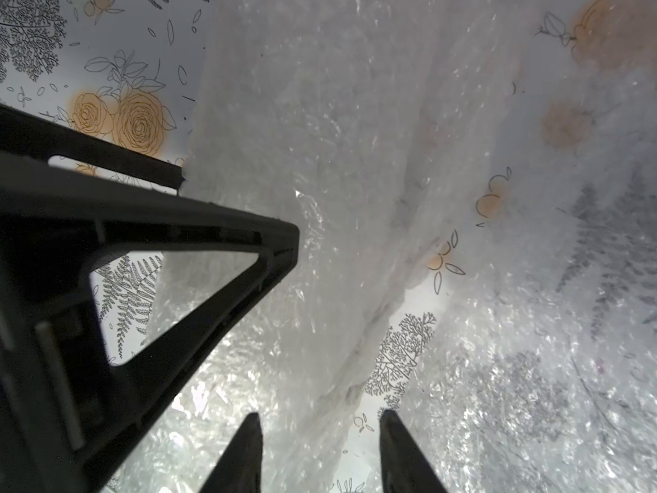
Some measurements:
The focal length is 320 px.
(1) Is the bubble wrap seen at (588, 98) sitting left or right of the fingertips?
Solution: right
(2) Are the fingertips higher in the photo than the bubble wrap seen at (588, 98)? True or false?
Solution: false
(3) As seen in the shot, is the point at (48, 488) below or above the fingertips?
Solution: below
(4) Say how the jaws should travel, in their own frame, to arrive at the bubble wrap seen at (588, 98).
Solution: right 12.1 cm, up 7.9 cm and forward 9.6 cm
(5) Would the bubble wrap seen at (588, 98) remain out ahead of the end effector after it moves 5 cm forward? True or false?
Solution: true
